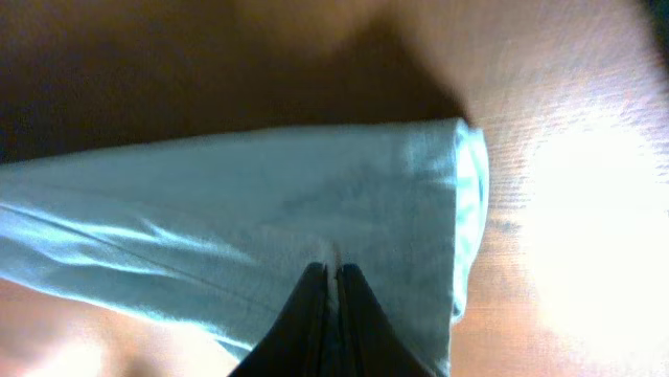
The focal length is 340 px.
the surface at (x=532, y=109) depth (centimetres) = 15.7
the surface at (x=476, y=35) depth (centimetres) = 14.5
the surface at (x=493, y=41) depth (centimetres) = 14.5
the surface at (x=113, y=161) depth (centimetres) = 24.1
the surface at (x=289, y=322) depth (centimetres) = 7.0
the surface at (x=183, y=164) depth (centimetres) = 22.2
